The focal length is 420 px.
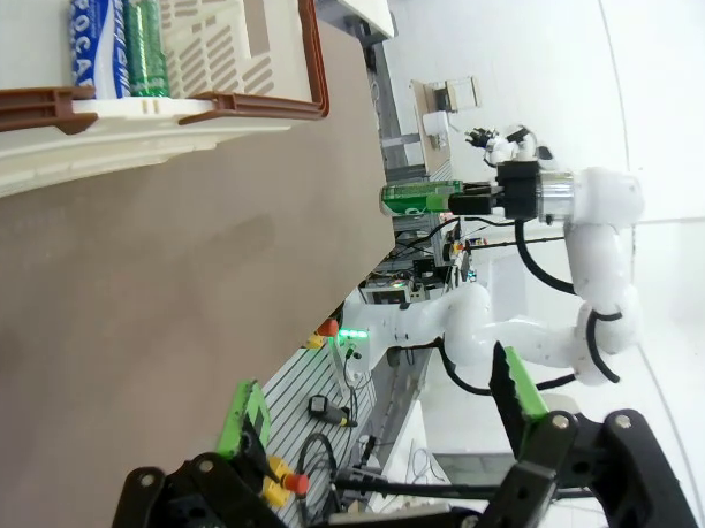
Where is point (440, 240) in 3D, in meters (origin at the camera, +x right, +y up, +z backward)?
(0.579, 0.152, -2.702)

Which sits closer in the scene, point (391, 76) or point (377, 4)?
point (377, 4)

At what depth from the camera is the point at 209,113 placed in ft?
0.665

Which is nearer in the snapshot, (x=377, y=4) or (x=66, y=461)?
(x=66, y=461)

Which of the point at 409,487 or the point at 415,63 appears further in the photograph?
the point at 415,63

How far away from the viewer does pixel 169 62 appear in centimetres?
36.7

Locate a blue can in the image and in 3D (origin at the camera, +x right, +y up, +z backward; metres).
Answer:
(97, 39), at (-0.217, 0.192, -0.272)

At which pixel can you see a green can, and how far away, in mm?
(145, 39), 326 mm

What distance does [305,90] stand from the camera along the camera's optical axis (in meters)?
0.324

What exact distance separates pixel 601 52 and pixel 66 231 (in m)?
4.511

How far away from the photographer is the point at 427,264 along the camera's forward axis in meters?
2.853

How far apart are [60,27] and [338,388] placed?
1000 millimetres

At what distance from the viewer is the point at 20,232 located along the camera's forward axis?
0.847ft

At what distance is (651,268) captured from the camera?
3635 millimetres

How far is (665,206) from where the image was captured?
3.401 m

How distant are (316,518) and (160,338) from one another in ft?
2.466

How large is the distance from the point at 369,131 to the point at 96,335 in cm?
86.9

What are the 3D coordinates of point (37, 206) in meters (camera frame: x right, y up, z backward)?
(-0.260, 0.049, -0.274)

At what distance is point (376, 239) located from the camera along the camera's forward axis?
104.1 cm

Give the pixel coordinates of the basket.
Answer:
(122, 142)
